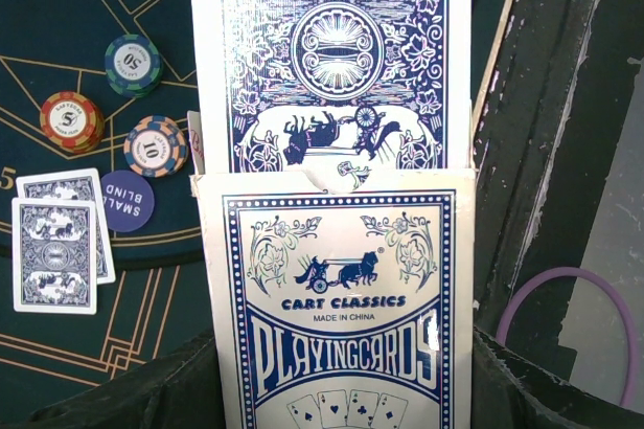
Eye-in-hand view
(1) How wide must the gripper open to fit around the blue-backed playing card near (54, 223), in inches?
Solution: Somewhere near 2.5 in.
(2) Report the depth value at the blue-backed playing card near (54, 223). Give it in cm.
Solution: 34.1 cm or so.
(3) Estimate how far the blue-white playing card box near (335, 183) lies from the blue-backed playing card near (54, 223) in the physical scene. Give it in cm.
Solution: 33.3 cm or so.
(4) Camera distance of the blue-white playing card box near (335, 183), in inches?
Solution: The blue-white playing card box near (335, 183) sits about 4.2 in away.
